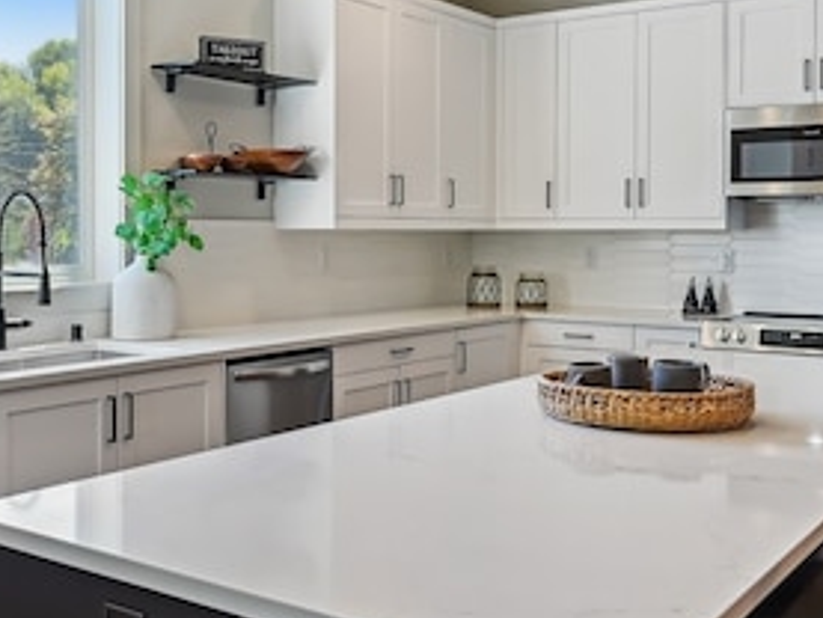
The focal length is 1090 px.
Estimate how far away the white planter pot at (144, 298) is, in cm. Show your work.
Edge pixels: (140, 257), (140, 341)
Real size ≈ 29.2 cm
Apparent size = 341 - 257 = 84 px
Depth = focal length * real size / apparent size = 1090 * 29.2 / 84 = 378.9 cm
